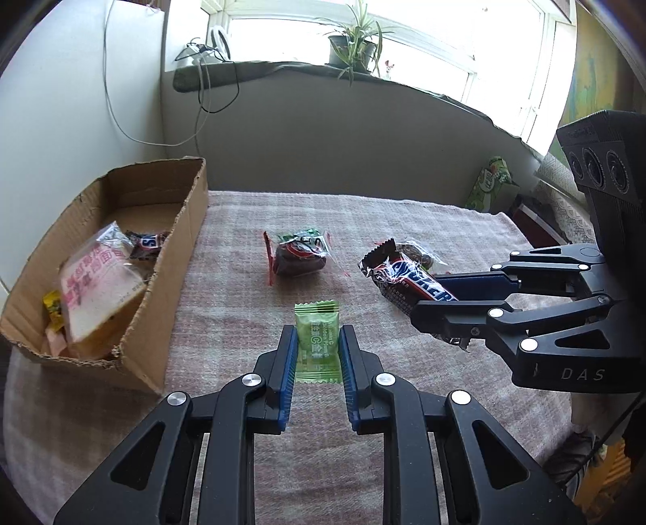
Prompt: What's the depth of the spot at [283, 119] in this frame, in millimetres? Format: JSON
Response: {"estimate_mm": 591}

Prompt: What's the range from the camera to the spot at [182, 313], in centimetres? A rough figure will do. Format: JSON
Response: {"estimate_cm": 18}

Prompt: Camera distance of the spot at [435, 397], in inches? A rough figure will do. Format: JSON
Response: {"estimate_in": 3}

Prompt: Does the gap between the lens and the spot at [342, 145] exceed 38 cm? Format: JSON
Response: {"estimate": true}

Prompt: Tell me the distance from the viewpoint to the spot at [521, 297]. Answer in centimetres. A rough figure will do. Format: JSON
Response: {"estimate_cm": 26}

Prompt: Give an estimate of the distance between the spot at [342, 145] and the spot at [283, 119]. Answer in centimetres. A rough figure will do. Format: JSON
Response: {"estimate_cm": 19}

